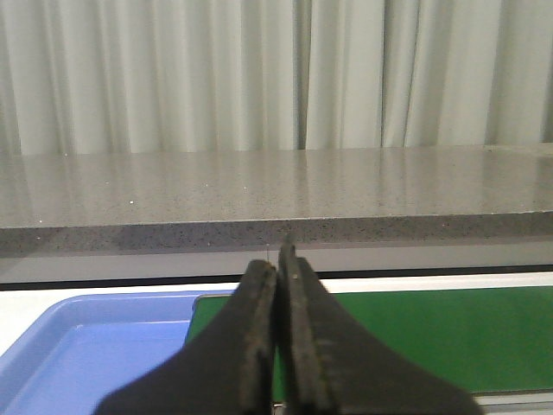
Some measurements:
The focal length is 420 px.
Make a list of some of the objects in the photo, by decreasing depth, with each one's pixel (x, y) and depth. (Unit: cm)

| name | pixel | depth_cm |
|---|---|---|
| white curtain | [77, 76] | 113.2 |
| blue tray | [82, 349] | 47.5 |
| green mat | [500, 339] | 36.5 |

